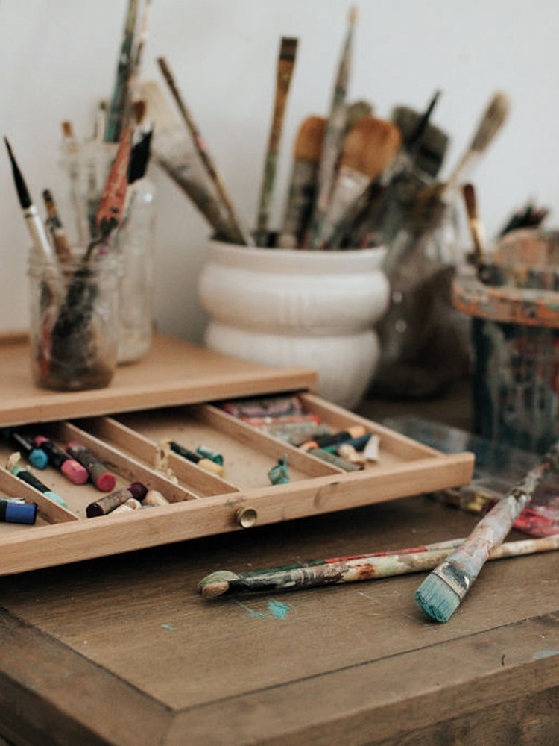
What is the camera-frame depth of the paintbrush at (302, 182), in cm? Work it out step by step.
Opposite edges: (315, 115), (292, 249)
True span parallel to the image plane ≈ 12.9 cm
Span in pixels = √((315 - 292)² + (249 - 115)²) = 136 px
Focal length ≈ 1080 px
Distance from the camera = focal length · true span / span in pixels = 1080 · 12.9 / 136 = 102.4 cm
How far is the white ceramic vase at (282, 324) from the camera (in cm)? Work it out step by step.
Opposite edges: (198, 293), (390, 293)
True span parallel to the image plane ≈ 17.8 cm
Span in pixels = 390 - 198 = 192 px
Distance from the camera = focal length · true span / span in pixels = 1080 · 17.8 / 192 = 100.1 cm
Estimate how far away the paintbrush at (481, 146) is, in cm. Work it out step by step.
Opposite edges: (506, 94), (454, 189)
True span parallel to the image plane ≈ 11.4 cm
Span in pixels = √((506 - 454)² + (189 - 94)²) = 108 px
Distance from the camera = focal length · true span / span in pixels = 1080 · 11.4 / 108 = 114.0 cm
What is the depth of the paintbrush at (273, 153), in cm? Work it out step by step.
Opposite edges: (289, 36), (259, 245)
True span parallel to the image plane ≈ 19.6 cm
Span in pixels = √((289 - 259)² + (245 - 36)²) = 211 px
Distance from the camera = focal length · true span / span in pixels = 1080 · 19.6 / 211 = 100.3 cm
